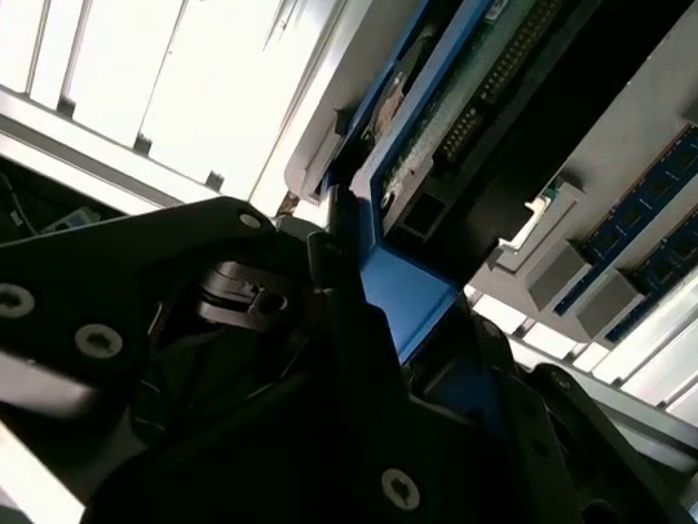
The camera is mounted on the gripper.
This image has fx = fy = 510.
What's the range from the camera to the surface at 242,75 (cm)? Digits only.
24.4
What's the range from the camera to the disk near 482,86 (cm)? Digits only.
11.1
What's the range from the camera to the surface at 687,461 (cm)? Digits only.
36.4
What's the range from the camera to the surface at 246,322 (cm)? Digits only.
10.7
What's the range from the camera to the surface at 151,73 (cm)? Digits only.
24.3
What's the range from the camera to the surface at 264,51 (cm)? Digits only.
23.8
